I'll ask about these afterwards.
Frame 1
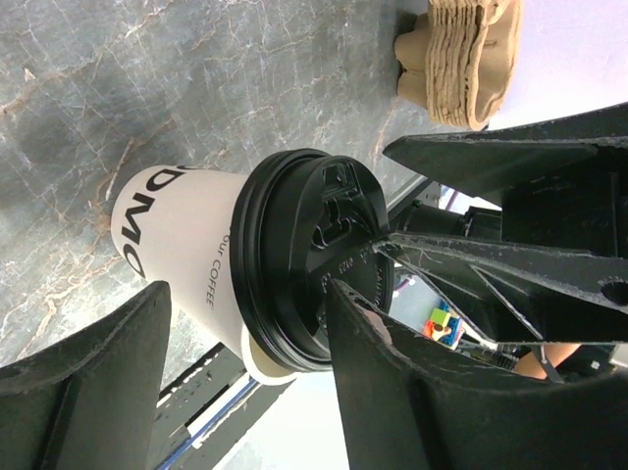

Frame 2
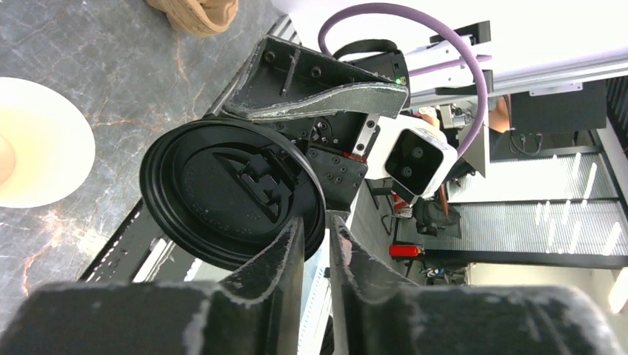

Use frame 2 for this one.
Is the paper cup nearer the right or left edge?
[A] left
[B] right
[A] left
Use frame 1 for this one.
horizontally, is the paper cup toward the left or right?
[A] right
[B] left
[B] left
